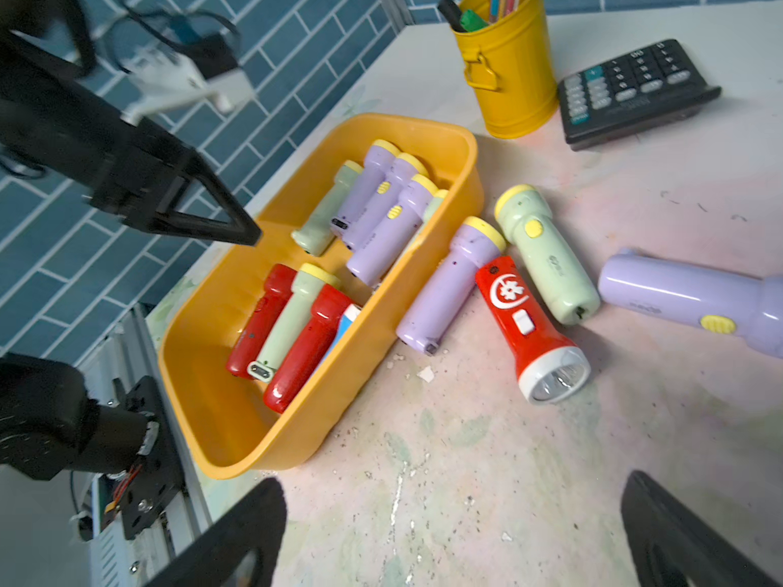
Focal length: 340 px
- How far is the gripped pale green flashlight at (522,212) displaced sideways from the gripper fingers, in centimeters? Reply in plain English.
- The left/right displacement of the gripped pale green flashlight at (522,212) relative to the tool tip is 6.5 cm to the right.
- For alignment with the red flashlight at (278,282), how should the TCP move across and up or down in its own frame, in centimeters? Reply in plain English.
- The alignment correction needed for the red flashlight at (278,282) in the gripper frame is 18.7 cm to the left and 7.4 cm down.
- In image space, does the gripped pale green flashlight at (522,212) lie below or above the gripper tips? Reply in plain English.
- In the picture, the gripped pale green flashlight at (522,212) is above the gripper tips.
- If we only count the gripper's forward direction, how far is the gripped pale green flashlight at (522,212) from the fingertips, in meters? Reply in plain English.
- In the pointing direction, the distance still to close between the jaws and the gripped pale green flashlight at (522,212) is 0.230 m.
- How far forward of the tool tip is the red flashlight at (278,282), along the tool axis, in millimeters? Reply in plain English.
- To be level with the red flashlight at (278,282), the gripper must still advance 283 mm.
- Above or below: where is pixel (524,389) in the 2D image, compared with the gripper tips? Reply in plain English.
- In the 2D image, pixel (524,389) is above the gripper tips.
